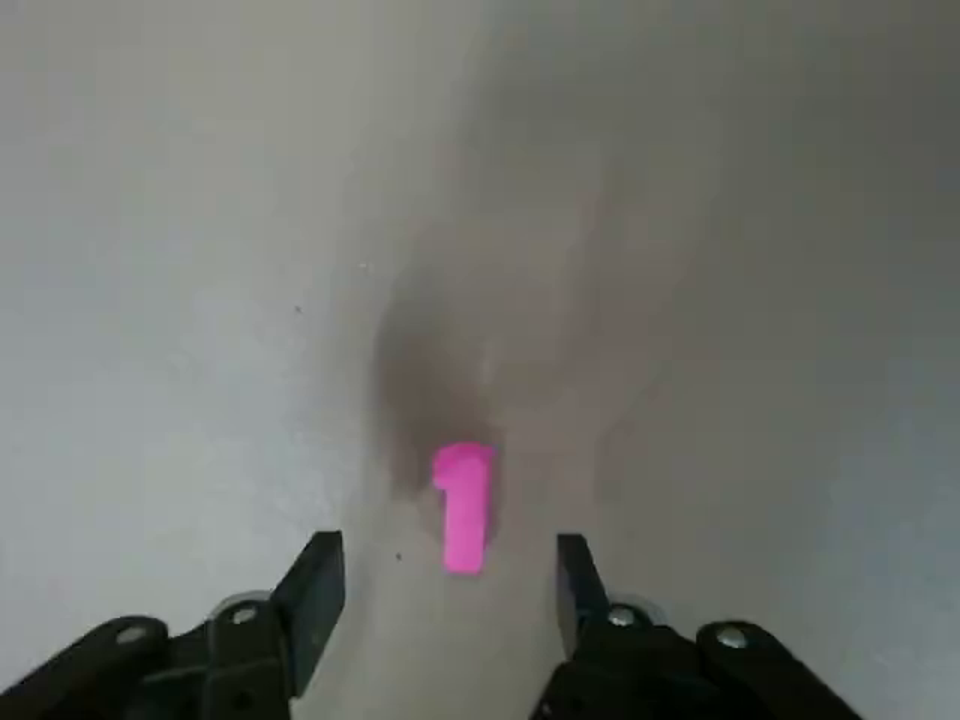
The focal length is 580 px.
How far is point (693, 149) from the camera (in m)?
0.157
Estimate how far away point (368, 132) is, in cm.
16.3
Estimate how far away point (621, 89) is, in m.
0.156
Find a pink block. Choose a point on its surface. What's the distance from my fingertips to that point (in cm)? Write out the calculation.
Where the fingertips would meet: pixel (451, 557), depth ~ 15.6 cm
Pink block: pixel (461, 464), depth ~ 16.9 cm
Ahead = object depth - fingertip depth = 16.9 - 15.6 = 1.3 cm
Right of the fingertips ~ 0.2 cm
Down from the fingertips ~ -2.3 cm
Distance = sqrt(ahead**2 + right**2 + down**2) = sqrt(1.3**2 + 0.2**2 + (-2.3)**2) = 2.6 cm
